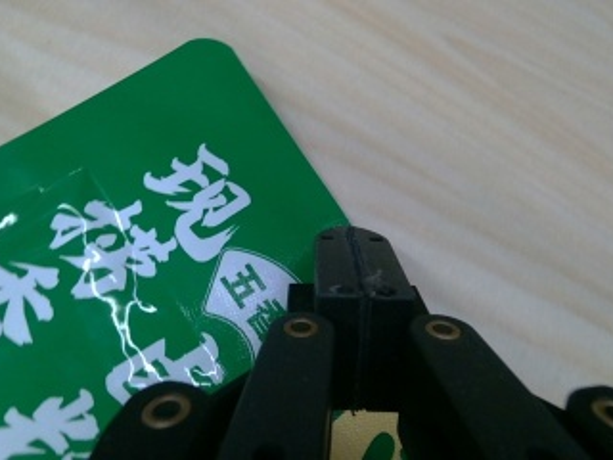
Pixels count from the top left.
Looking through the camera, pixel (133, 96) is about 9.9 cm away.
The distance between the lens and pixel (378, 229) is 12.3 cm.
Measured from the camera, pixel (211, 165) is 9.7 cm away.
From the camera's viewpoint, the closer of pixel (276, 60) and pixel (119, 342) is pixel (119, 342).
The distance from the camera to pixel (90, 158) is 9.2 cm.
